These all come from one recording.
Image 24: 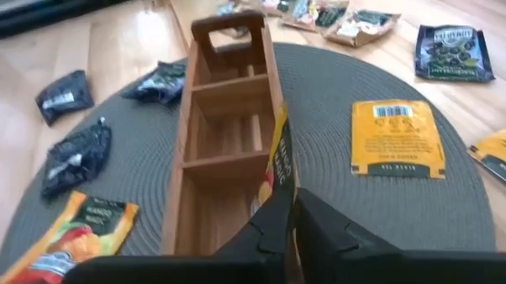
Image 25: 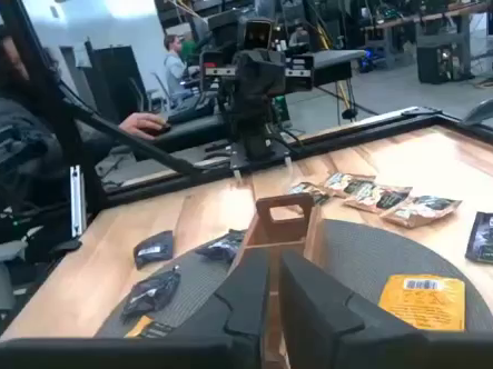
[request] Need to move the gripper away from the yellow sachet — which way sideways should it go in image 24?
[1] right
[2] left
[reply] 2
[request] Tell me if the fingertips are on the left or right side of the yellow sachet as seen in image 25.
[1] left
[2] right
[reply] 1
